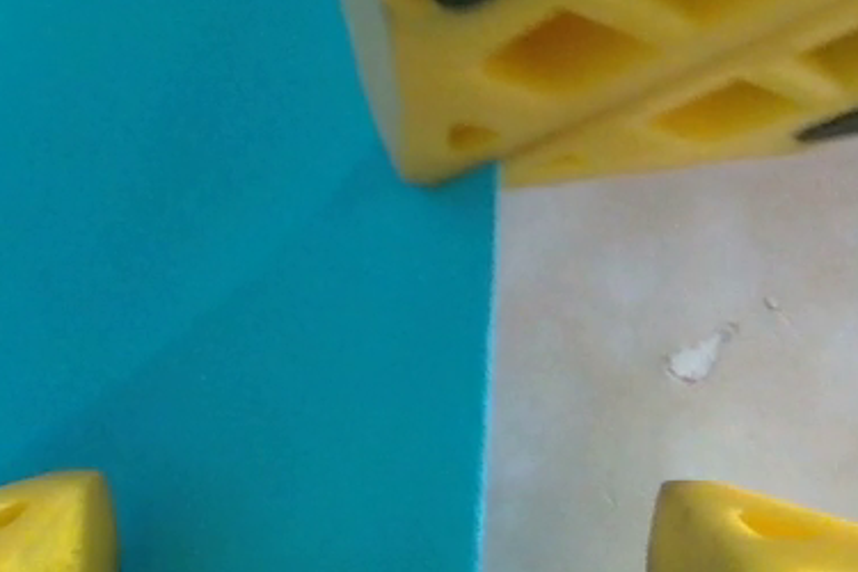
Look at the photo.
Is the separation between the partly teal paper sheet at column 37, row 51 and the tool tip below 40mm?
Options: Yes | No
No
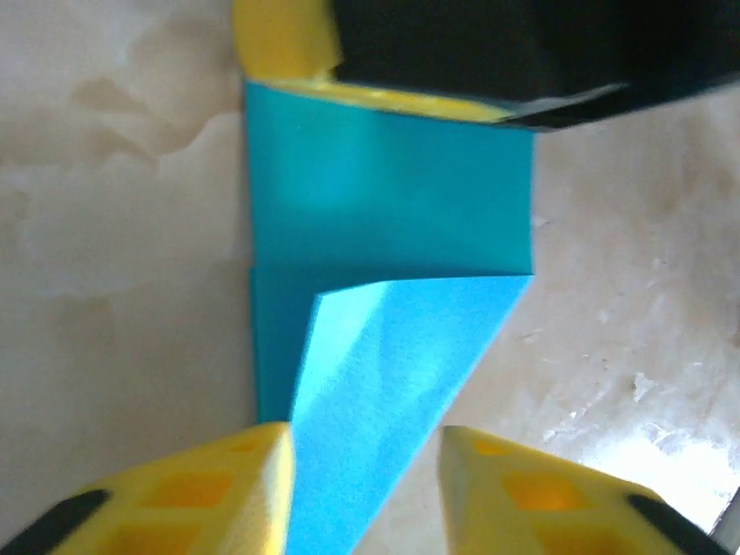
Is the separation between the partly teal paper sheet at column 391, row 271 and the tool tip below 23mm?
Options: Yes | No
No
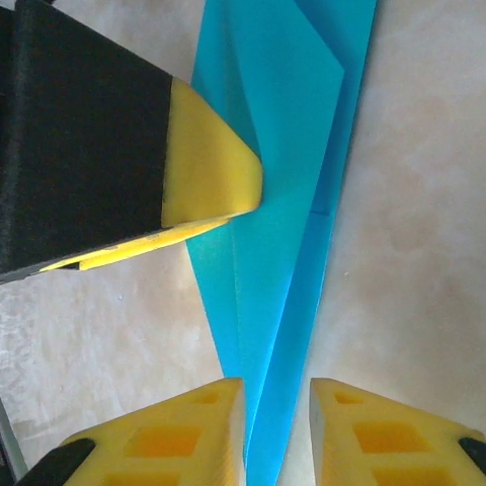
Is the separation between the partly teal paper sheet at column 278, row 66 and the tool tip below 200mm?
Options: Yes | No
Yes
